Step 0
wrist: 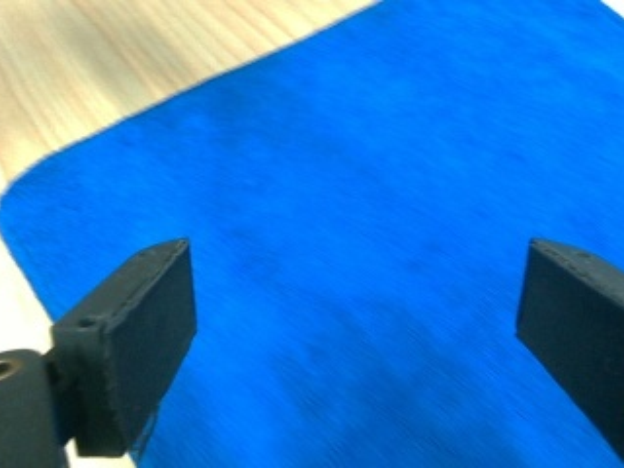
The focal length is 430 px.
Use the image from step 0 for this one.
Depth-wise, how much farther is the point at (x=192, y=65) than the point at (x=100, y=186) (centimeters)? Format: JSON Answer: {"value_cm": 3.7}
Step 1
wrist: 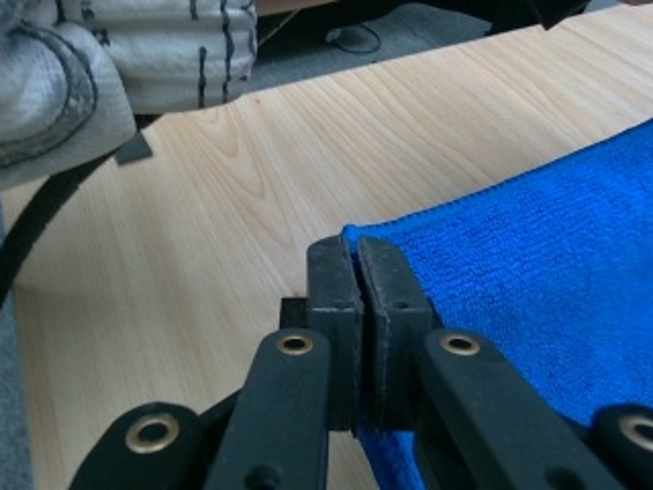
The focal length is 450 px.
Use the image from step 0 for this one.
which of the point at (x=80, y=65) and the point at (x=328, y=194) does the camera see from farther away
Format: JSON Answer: {"value": "point at (x=80, y=65)"}
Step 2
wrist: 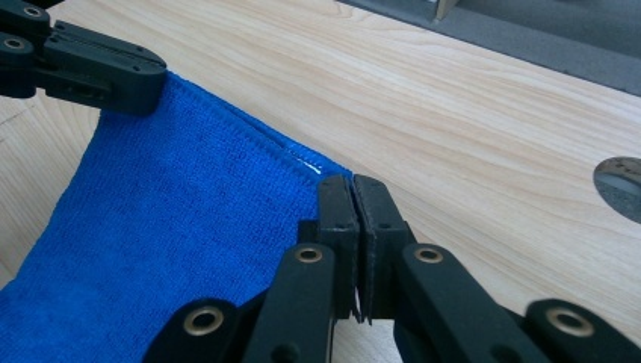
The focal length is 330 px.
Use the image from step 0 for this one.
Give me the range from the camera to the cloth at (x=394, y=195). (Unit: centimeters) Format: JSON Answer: {"value_cm": 16.6}
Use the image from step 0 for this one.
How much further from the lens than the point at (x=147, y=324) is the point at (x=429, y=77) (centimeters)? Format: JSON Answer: {"value_cm": 12.4}
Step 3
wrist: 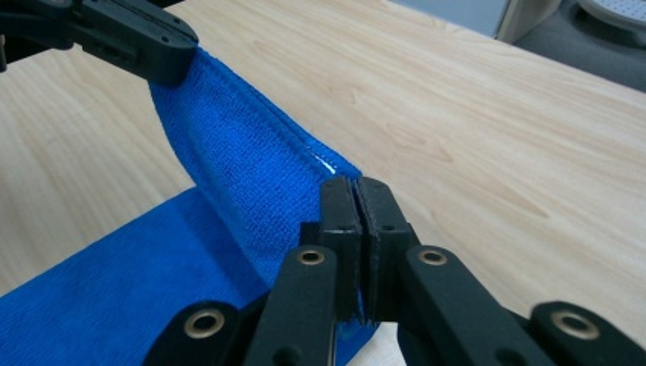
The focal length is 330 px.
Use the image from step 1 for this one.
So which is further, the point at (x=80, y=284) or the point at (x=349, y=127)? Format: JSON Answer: {"value": "point at (x=349, y=127)"}
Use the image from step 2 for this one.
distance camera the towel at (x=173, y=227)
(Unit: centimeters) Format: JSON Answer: {"value_cm": 14.4}
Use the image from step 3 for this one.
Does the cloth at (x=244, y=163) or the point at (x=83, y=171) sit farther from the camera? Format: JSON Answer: {"value": "point at (x=83, y=171)"}
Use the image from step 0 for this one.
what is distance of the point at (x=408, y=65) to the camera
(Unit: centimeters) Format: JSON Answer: {"value_cm": 20.3}
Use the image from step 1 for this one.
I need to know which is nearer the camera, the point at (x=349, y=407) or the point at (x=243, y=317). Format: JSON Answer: {"value": "point at (x=349, y=407)"}
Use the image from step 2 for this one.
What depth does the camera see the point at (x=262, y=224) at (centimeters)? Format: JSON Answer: {"value_cm": 12.1}
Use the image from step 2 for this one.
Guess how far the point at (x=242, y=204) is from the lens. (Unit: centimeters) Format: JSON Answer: {"value_cm": 12.7}
